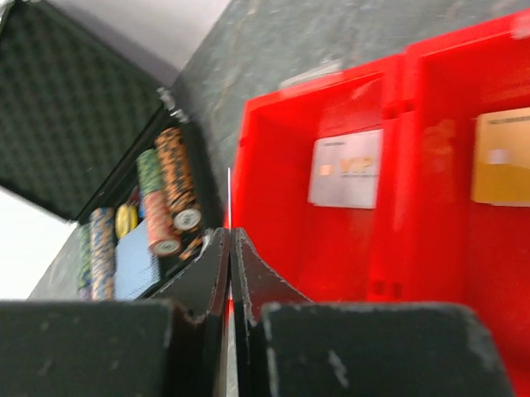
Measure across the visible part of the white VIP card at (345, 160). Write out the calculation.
Actual size ≈ 5.6 cm
Endpoints: (342, 206), (347, 135)
Apparent size = √((347 − 342)² + (206 − 135)²) = 71 px
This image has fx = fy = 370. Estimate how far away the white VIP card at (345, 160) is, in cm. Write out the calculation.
Depth = focal length × actual size ÷ apparent size = 370 × 5.6 ÷ 71 = 29.2 cm
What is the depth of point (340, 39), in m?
0.334
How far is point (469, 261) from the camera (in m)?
0.208
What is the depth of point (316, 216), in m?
0.298
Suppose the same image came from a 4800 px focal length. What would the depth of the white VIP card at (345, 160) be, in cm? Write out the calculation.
Depth = focal length × actual size ÷ apparent size = 4800 × 5.6 ÷ 71 = 378.6 cm
